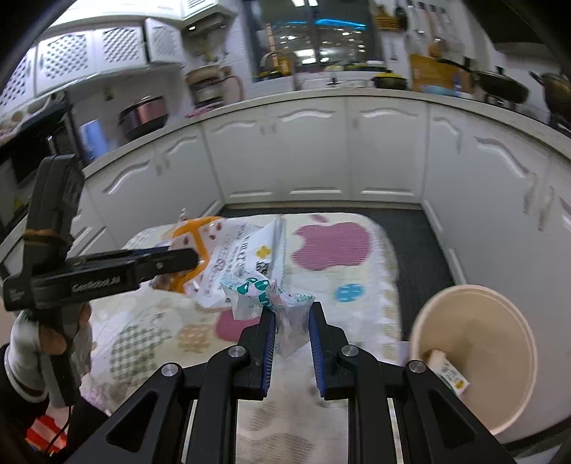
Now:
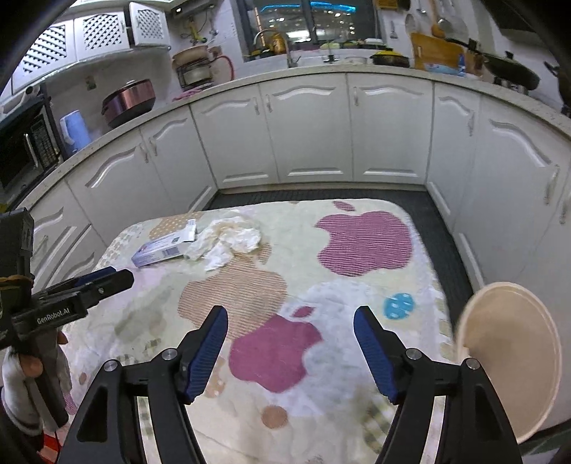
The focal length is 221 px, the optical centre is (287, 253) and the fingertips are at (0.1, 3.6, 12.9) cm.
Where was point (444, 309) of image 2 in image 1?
[392, 299]
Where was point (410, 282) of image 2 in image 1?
[363, 276]
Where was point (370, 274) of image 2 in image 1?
[330, 269]
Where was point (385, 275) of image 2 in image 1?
[343, 270]
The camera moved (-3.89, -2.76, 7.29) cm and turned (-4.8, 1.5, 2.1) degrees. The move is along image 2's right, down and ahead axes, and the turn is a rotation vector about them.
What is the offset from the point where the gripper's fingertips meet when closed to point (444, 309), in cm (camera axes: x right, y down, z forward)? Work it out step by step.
In image 1: (392, 299)
Lens distortion: too large to triangulate
Depth ≈ 18.1 cm
Right of the camera ≈ 16.3 cm
Down from the camera ≈ 5.8 cm
Offset = (right, down, depth) - fingertips = (16.3, 5.8, 18.1) - (0.1, 3.6, 12.9) = (16.2, 2.2, 5.2) cm
Between the fingers? no
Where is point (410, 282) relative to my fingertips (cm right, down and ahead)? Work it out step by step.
In image 1: (363, 276)
Lens distortion: too large to triangulate
Depth ≈ 20.7 cm
Right of the camera ≈ 13.1 cm
Down from the camera ≈ 3.1 cm
Offset = (right, down, depth) - fingertips = (13.1, 3.1, 20.7) - (0.1, 3.6, 12.9) = (13.0, -0.5, 7.8) cm
Between the fingers? no
